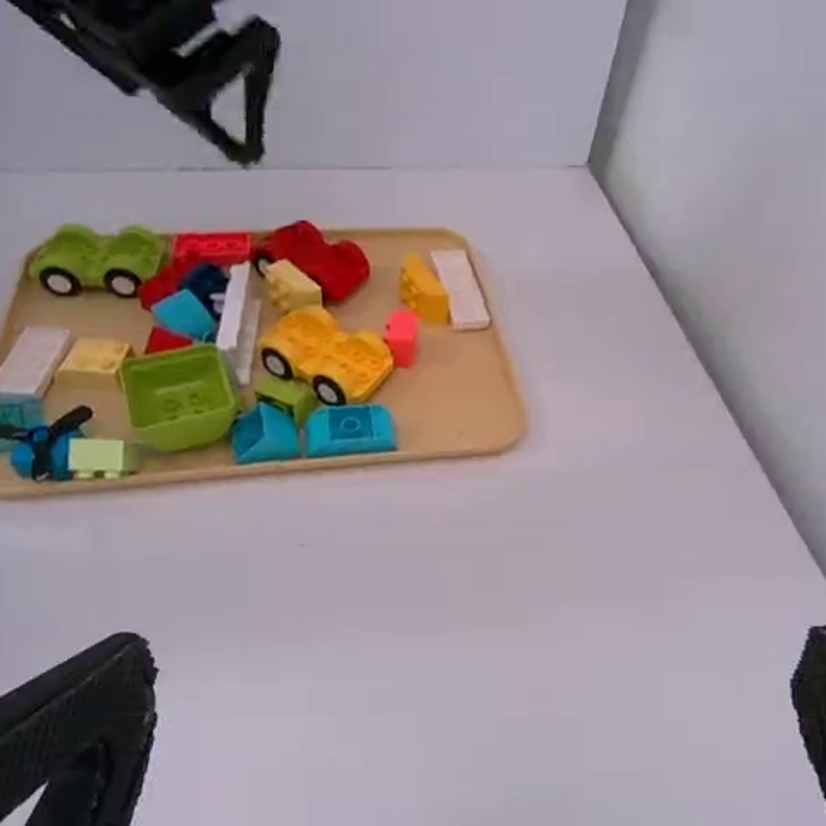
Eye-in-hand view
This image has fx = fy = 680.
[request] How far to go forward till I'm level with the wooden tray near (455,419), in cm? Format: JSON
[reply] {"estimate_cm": 39.3}
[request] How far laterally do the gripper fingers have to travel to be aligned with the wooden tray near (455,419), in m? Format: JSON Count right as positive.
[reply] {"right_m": -0.018}
